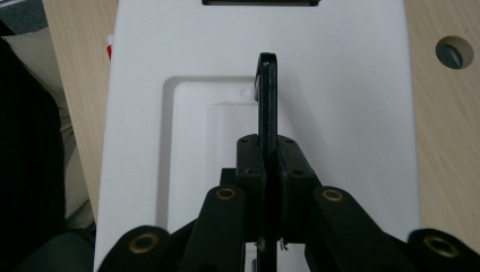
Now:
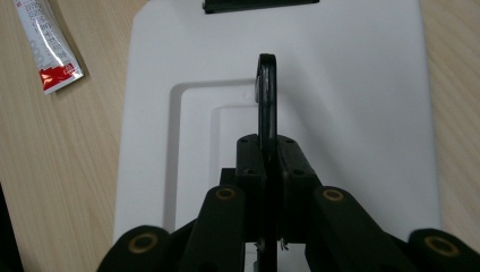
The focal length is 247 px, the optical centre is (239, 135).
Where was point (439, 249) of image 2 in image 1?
on the gripper
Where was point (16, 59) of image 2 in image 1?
[103, 103]
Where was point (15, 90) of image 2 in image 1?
[100, 123]
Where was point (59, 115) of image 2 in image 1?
hidden
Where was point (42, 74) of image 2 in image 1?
hidden
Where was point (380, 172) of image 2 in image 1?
hidden
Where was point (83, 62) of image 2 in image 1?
hidden
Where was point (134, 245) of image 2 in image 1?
on the gripper
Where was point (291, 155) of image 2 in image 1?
on the gripper
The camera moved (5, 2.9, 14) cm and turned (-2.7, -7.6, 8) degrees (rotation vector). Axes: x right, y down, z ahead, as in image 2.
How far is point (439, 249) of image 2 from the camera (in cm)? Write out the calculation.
Match in image 1: it moves with the camera, so can't triangulate
Depth ≈ 5.2 cm
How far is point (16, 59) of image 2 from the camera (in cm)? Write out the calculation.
Match in image 1: (103, 103)
Lens distortion: small
With the camera's turn undone = (103, 103) rotated by (2.7, 7.6, -8) degrees = (139, 109)
Parallax in x = 139 − 16 = 123 px
Pixels from centre = 139 − 239 = -100 px
Depth = (focal length × move right − pixels from centre × move ahead) ÷ parallax = (247 × 5 − (-100) × 14) ÷ 123 = (1235 − (-1400)) ÷ 123 = 2635 ÷ 123 = 21.4 cm
